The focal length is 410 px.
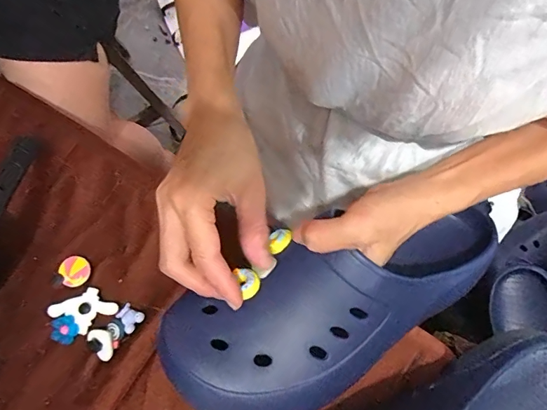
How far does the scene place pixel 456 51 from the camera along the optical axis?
244mm

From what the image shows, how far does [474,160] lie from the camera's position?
1.016 ft

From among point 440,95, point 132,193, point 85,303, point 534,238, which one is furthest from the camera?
point 534,238

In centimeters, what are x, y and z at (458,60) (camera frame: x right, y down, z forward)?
(11.4, -8.9, 24.8)

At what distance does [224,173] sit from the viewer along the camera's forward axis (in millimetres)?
271

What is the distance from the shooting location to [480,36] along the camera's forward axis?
0.228m

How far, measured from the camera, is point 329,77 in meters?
0.325

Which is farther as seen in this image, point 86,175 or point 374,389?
point 86,175

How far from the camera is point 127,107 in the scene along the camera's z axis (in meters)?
1.113

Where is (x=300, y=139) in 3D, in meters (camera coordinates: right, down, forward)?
(0.030, -0.073, 0.458)

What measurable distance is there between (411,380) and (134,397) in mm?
234

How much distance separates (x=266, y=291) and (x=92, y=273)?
0.187m

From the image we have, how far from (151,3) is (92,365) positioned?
50.80 inches

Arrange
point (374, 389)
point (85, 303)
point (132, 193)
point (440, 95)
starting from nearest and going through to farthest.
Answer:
point (440, 95)
point (374, 389)
point (85, 303)
point (132, 193)

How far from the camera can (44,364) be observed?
36.2 cm

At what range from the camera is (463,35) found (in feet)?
0.763

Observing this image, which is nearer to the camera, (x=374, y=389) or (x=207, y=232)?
(x=207, y=232)

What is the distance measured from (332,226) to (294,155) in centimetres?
23.1

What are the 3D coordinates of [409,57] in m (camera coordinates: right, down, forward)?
(0.090, -0.097, 0.267)

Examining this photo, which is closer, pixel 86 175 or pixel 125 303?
pixel 125 303

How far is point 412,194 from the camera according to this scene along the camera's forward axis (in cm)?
27.7

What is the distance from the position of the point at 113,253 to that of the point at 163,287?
0.200 feet

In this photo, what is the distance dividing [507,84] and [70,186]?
1.274 feet
